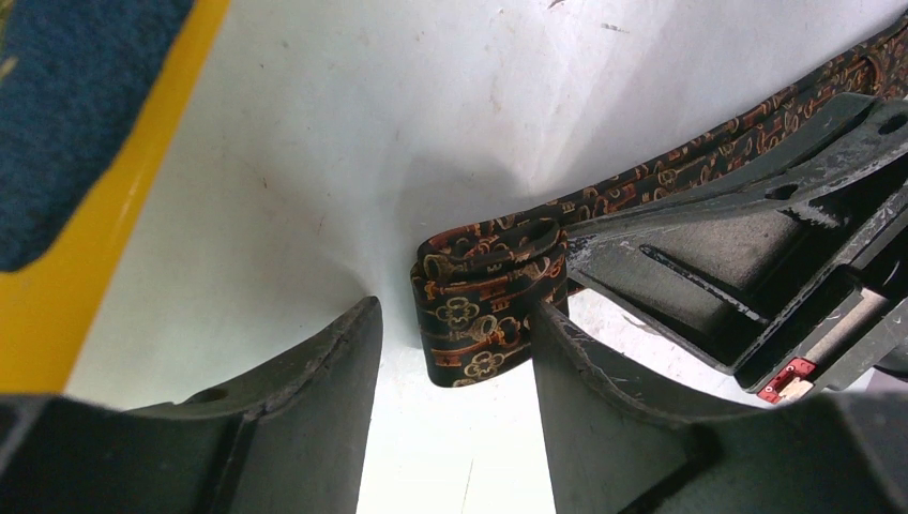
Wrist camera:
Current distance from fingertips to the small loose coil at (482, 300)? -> 1.2 centimeters.
